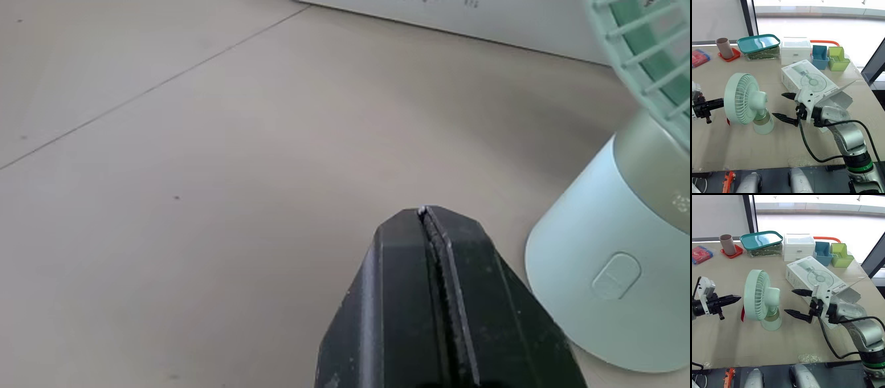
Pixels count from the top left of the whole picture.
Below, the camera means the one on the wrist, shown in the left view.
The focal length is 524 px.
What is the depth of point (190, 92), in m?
0.260
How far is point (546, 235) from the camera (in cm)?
21.1
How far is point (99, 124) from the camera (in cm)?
23.3
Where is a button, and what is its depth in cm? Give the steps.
Position in the image: (616, 274)
Edge pixels: (604, 267), (629, 287)
Size in the image = sqrt((629 - 604)**2 + (287 - 267)**2) = 32 px
Physical size ~ 1.0 cm
Depth = focal length * physical size / size in the image = 524 * 1.0 / 32 = 16.4 cm
